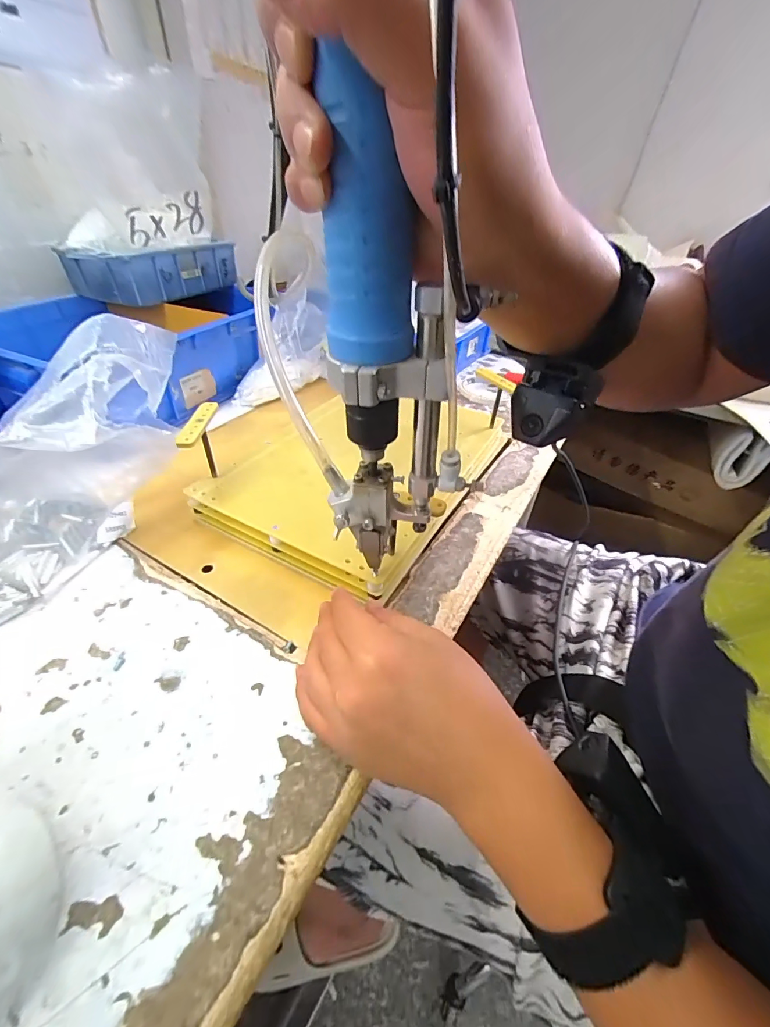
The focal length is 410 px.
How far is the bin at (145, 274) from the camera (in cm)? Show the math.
Endpoints: (66, 278), (236, 272)
Physical span ≈ 23.6 cm
Apparent span = sqrt((236 - 66)^2 + (278 - 272)^2) = 170 px
Depth = focal length * physical span / apparent span = 410 * 23.6 / 170 = 56.9 cm
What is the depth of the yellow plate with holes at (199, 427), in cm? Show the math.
Endpoints: (215, 402), (180, 447)
Physical span ≈ 4.6 cm
Apparent span = sqrt((215 - 180)^2 + (447 - 402)^2) = 57 px
Depth = focal length * physical span / apparent span = 410 * 4.6 / 57 = 33.1 cm
